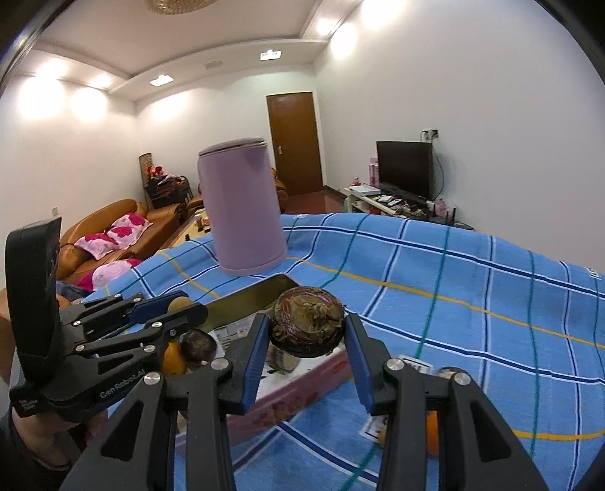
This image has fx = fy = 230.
Q: Which of the spot at pixel (428, 155) and the spot at pixel (177, 400) is at the front, depth-wise?
A: the spot at pixel (177, 400)
Q: Which of the spot at pixel (383, 249) and the spot at pixel (179, 197) is at the front, depth-wise?
A: the spot at pixel (383, 249)
Q: Which of the spot at pixel (132, 154) and the spot at pixel (445, 326) is at the front, depth-wise?
A: the spot at pixel (445, 326)
Q: Say the depth of the spot at pixel (278, 76).
A: 3.34 m
Q: How far would I have to move to get from the spot at pixel (132, 154) to the spot at pixel (383, 249) in a straight line?
A: 4.71 m
